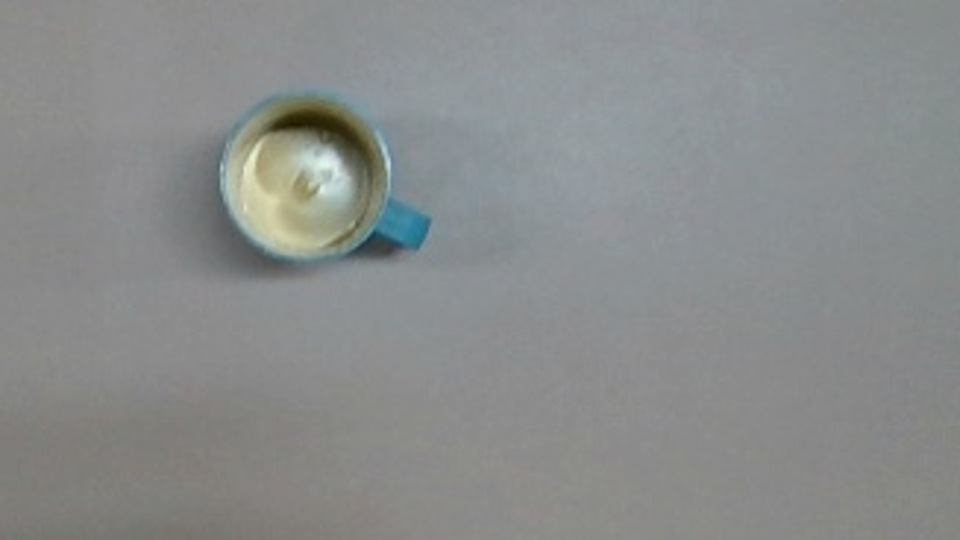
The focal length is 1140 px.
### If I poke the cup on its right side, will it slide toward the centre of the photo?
No

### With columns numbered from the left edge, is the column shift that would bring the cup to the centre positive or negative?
Positive

